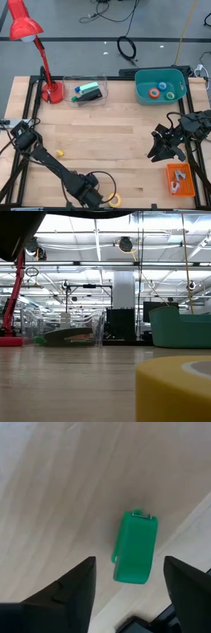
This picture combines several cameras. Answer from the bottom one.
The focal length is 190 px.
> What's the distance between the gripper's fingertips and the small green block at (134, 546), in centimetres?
about 1.4 centimetres
